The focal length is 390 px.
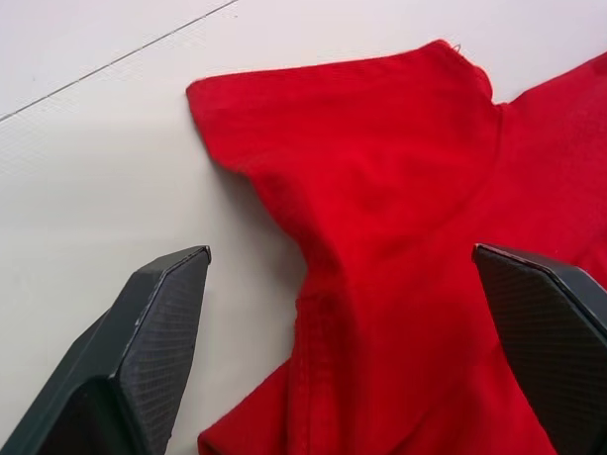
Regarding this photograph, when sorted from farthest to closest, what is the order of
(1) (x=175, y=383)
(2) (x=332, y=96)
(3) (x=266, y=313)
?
1. (2) (x=332, y=96)
2. (3) (x=266, y=313)
3. (1) (x=175, y=383)

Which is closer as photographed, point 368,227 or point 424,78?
point 368,227

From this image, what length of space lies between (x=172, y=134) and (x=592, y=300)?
5.27 inches

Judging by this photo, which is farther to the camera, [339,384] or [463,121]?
[463,121]

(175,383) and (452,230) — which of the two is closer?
(175,383)

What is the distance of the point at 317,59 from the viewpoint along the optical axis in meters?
0.18

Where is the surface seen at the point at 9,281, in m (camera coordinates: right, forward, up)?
(-0.084, 0.110, -0.015)

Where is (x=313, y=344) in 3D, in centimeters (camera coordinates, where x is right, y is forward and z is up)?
(0.2, 8.9, -2.7)

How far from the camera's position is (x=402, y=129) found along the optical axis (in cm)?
15.3

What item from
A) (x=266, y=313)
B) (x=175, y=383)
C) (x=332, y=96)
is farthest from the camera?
(x=332, y=96)

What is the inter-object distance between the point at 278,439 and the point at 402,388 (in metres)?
0.03

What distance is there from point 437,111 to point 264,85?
2.72 inches

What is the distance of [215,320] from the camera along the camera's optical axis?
10.8 centimetres

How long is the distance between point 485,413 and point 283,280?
0.206 feet

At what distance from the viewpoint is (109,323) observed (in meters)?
0.06

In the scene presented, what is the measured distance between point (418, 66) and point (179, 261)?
0.457ft

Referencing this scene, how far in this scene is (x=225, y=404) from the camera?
3.80 inches

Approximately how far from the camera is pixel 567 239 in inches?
5.16

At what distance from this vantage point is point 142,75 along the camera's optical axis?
0.517 ft

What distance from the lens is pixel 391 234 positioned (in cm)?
11.7

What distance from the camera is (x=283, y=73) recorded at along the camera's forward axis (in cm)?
16.2

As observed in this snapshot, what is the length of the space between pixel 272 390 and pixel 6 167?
0.383 feet

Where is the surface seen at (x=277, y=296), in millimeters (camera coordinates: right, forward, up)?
(-8, 116, -20)
